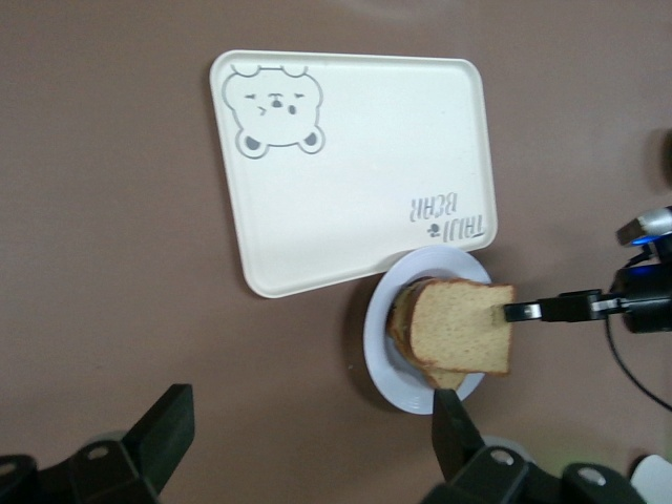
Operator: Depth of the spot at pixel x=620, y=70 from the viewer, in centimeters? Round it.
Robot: 75
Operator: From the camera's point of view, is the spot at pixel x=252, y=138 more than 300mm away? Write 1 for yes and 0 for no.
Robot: 1
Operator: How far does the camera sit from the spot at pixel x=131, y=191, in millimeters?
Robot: 394
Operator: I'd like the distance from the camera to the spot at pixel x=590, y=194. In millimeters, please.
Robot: 720
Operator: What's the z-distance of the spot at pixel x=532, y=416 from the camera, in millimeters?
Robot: 667
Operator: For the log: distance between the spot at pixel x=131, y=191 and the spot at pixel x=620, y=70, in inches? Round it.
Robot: 34
